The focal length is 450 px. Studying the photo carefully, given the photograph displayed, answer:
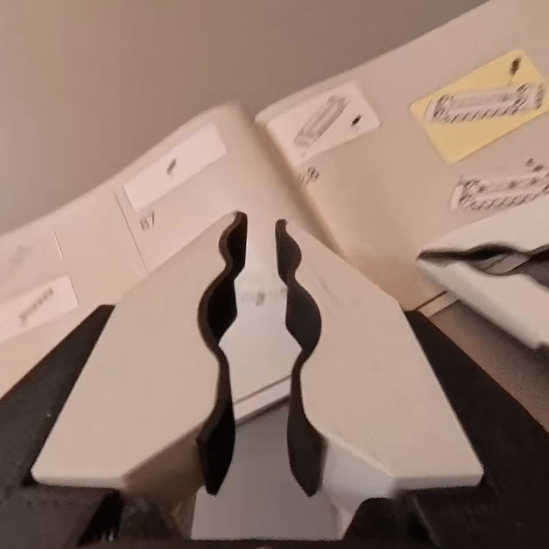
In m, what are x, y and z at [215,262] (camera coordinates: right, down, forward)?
(-0.014, -0.003, 0.111)

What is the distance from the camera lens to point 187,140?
7.85 inches

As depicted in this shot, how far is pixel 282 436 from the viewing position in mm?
202

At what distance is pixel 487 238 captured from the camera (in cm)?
18.0

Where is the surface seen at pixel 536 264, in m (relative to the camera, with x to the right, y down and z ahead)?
(0.106, -0.004, 0.183)

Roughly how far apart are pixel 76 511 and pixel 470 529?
0.052 m

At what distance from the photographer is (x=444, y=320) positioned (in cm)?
21.0

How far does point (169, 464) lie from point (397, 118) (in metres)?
0.207

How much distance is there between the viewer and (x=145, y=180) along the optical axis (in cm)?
19.8

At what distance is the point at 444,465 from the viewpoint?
2.62 inches

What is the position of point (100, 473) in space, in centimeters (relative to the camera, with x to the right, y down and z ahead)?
(-2.5, 2.8, 6.5)

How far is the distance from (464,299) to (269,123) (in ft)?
0.400

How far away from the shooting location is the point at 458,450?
0.068 meters

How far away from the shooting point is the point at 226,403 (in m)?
0.076

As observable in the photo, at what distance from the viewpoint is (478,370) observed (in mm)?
82
